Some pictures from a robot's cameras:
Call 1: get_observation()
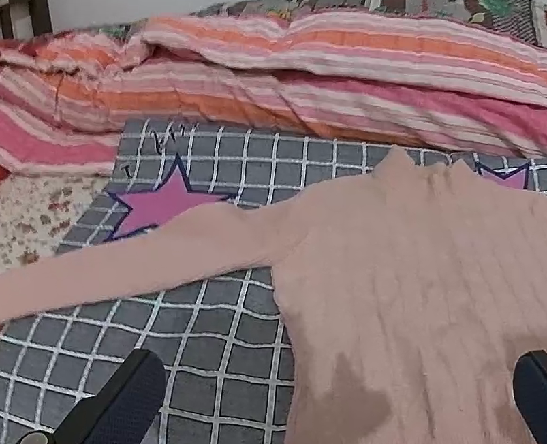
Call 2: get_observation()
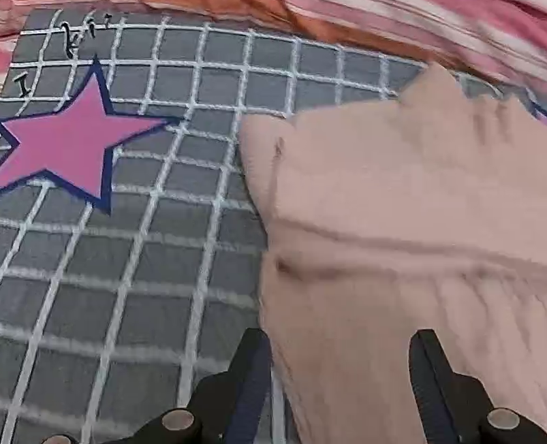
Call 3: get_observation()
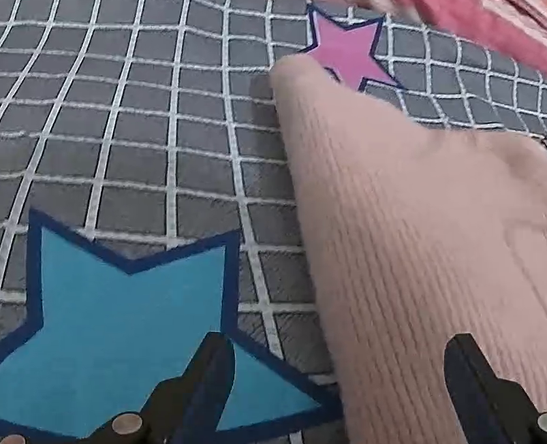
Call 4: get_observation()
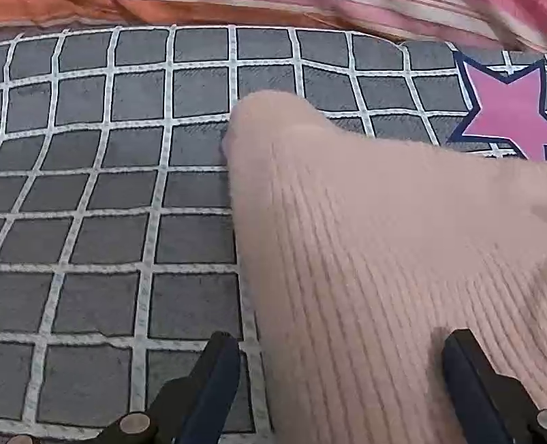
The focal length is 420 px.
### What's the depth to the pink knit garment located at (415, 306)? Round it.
5 inches

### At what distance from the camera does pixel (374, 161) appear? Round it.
7 inches

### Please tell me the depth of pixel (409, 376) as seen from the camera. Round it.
4 inches

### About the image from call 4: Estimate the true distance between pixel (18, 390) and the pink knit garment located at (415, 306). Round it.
6 inches

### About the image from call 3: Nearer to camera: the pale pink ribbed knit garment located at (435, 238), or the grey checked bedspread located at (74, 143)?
The pale pink ribbed knit garment

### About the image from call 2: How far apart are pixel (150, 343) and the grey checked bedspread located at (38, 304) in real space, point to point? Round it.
3 inches

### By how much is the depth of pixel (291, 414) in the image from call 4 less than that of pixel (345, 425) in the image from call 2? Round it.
2 inches

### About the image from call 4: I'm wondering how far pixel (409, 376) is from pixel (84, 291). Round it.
5 inches

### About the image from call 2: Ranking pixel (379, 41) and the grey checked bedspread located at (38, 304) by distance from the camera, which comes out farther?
Pixel (379, 41)

